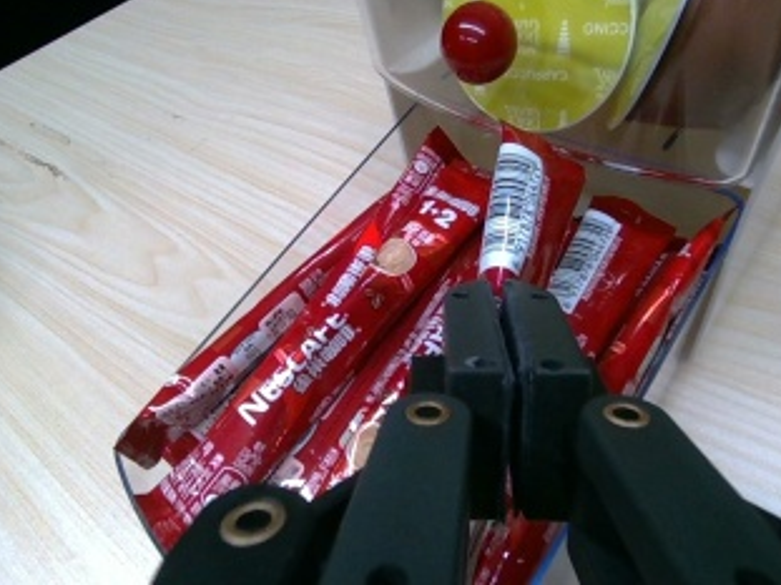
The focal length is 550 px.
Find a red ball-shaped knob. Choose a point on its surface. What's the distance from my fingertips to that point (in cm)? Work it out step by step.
Where the fingertips would meet: at (484, 315), depth ≈ 11.2 cm
Red ball-shaped knob: at (480, 43), depth ≈ 11.9 cm
Forward = object depth − fingertip depth = 11.9 − 11.2 = 0.7 cm
Right of the fingertips ≈ 0.0 cm
Down from the fingertips ≈ -5.9 cm
Total distance = √(forward² + right² + down²) = √(0.7² + 0.0² + (-5.9)²) = 5.9 cm
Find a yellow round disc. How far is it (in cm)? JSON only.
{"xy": [573, 16], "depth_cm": 13.0}
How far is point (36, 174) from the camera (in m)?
0.366
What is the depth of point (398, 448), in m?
0.063
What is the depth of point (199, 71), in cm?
42.0
